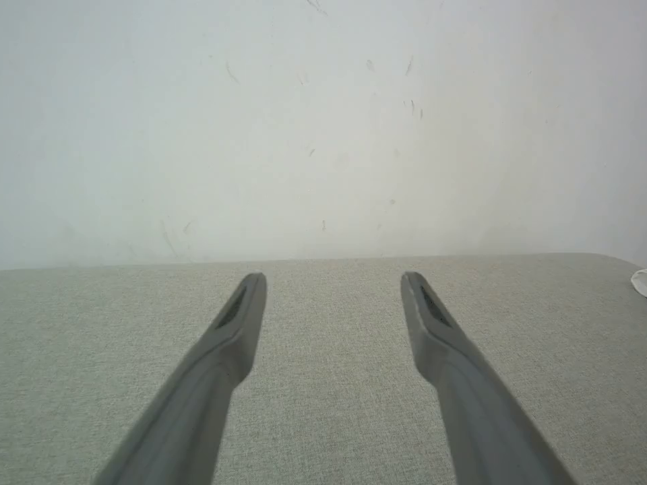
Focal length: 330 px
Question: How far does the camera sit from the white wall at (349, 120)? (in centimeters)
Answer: 52 cm or so.

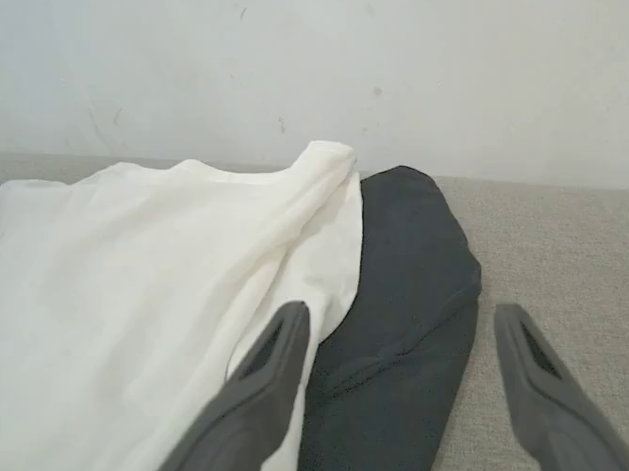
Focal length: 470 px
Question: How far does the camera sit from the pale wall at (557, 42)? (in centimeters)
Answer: 47 cm or so.

